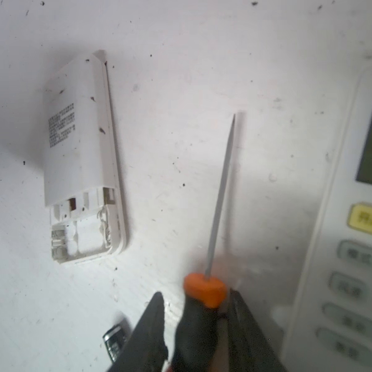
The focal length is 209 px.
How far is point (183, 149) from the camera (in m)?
0.114
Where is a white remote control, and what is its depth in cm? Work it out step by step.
Pixel: (80, 154)
Edge pixels: (67, 64), (91, 258)
Size in the image = √((91 - 67)² + (258 - 64)²) = 195 px
Real size ≈ 12.0 cm
Depth = focal length × real size / size in the image = 209 × 12.0 / 195 = 12.9 cm
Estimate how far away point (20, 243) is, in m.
0.161
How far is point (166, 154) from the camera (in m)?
0.118
